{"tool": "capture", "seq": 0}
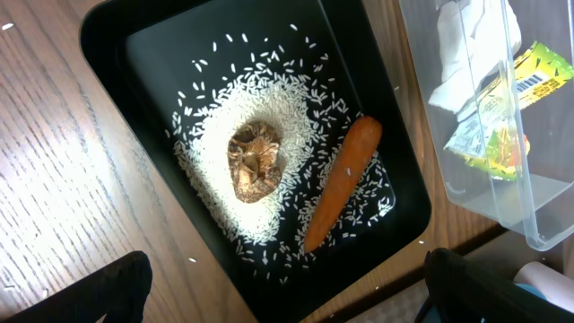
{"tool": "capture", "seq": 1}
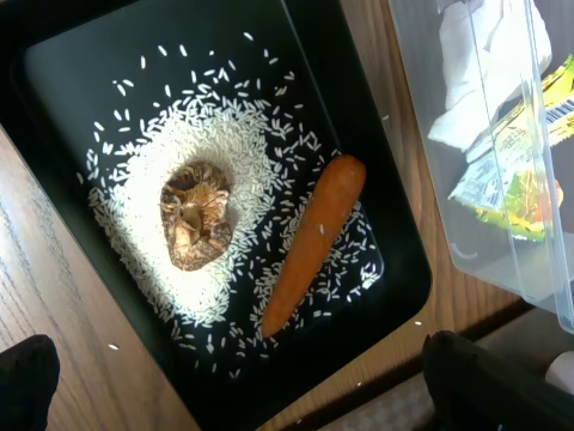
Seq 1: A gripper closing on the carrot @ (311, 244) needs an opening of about 25mm.
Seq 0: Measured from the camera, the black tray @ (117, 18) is 183mm away.
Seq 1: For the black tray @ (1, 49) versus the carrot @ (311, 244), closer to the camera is the black tray.
